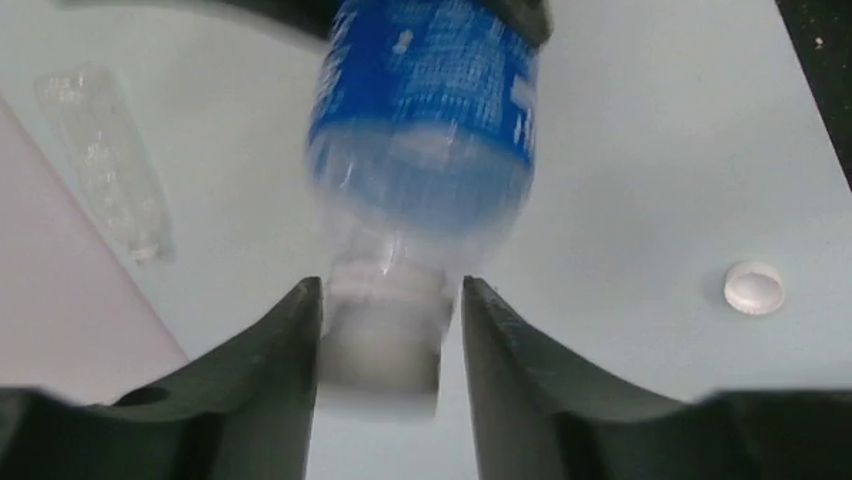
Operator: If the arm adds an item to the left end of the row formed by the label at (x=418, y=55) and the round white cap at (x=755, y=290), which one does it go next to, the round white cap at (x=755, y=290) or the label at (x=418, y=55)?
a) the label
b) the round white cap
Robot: a)
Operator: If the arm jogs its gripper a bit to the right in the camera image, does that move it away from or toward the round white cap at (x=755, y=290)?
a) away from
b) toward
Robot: b)
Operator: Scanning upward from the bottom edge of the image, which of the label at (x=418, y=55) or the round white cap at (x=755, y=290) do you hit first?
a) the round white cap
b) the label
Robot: a)
